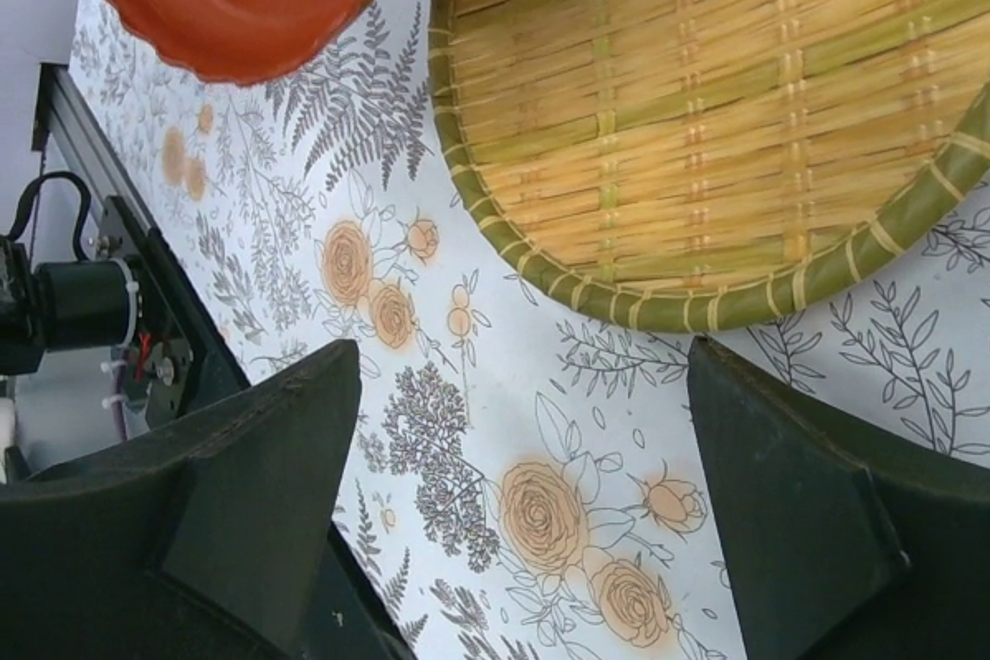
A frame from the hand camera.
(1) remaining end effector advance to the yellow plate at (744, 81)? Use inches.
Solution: around 2.4 in
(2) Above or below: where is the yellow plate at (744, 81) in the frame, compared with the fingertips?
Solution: above
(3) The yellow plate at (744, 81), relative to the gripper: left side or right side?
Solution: right
